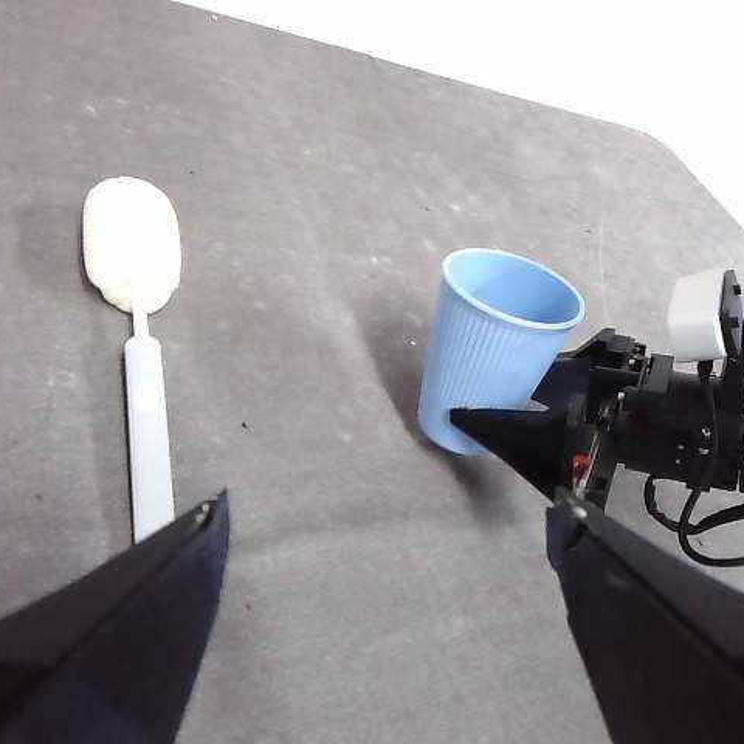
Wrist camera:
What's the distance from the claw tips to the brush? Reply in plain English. From the fingertips, the distance to the brush comes to 285 mm.
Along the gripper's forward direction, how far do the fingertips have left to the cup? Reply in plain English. The approach depth from the fingertips to the cup is about 248 mm.
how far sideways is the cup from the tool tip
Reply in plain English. The lateral move that lines the hand up with the cup is 58 mm right.
